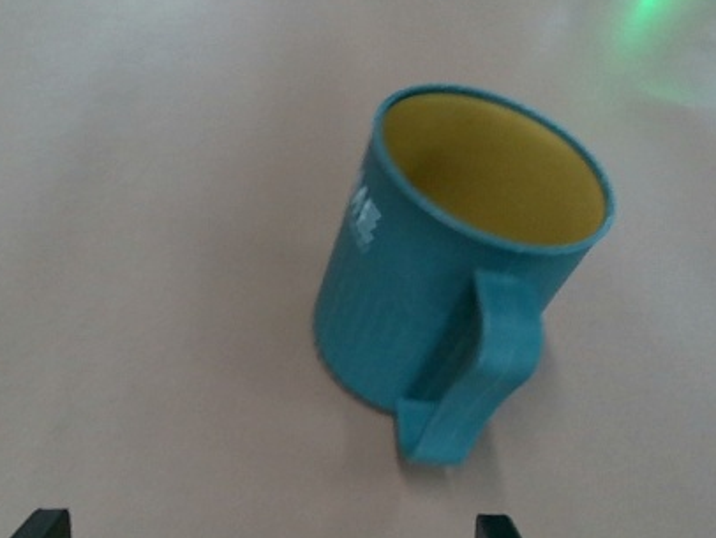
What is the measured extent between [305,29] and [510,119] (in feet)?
0.797

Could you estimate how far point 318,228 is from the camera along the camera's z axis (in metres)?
0.317

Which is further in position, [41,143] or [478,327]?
[41,143]

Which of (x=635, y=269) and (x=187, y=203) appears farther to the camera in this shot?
(x=635, y=269)

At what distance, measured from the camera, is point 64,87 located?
335 mm

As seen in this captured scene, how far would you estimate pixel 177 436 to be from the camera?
225mm

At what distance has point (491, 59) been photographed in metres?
0.496

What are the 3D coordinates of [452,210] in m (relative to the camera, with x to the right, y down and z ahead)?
(0.037, -0.023, 0.272)

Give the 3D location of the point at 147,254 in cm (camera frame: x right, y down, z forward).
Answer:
(-8.6, -0.6, 27.5)

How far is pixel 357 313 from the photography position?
235 millimetres

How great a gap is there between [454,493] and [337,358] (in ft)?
0.205

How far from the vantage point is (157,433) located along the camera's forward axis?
0.734ft

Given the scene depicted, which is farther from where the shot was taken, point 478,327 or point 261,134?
point 261,134

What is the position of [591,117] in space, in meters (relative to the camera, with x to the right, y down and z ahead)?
(0.159, -0.104, 0.476)

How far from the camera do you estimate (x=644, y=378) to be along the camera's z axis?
310mm

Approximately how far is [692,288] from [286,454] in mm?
248

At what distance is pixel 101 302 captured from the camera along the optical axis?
0.829ft

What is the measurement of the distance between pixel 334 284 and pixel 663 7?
1.985 feet

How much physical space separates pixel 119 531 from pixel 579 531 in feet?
0.515

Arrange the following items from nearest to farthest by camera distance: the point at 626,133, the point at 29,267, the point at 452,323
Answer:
the point at 452,323, the point at 29,267, the point at 626,133

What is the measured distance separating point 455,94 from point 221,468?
15.2 cm

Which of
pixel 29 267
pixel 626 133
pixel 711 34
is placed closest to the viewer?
pixel 29 267

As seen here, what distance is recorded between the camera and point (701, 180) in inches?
17.97
